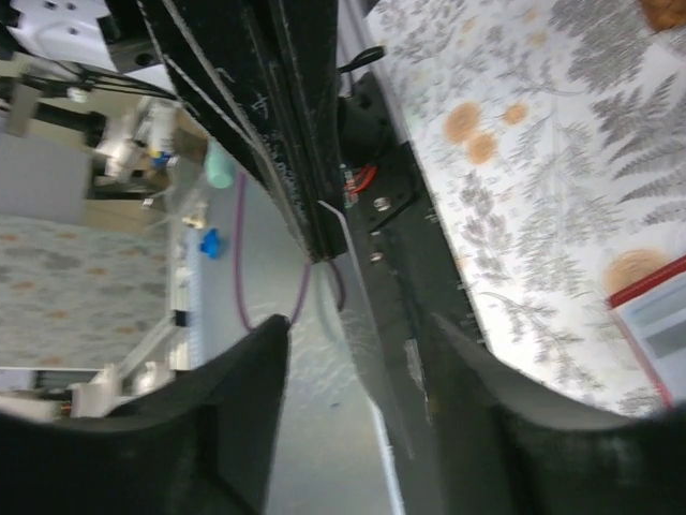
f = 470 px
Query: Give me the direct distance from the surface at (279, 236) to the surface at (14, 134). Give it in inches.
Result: Roughly 19.7 in in a straight line.
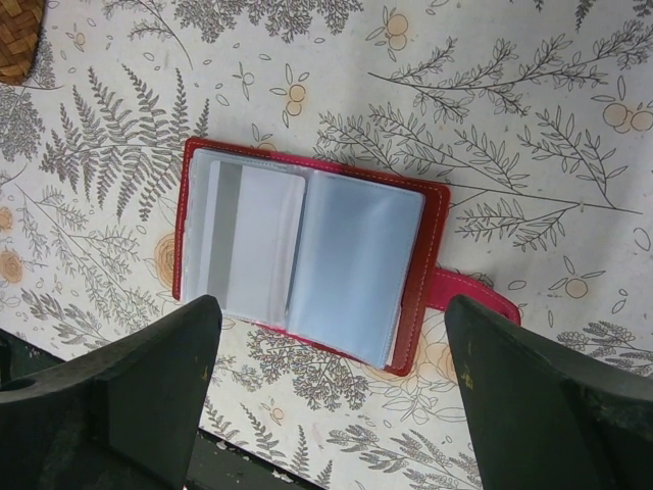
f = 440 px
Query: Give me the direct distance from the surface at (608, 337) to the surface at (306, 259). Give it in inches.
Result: Roughly 6.0 in in a straight line.
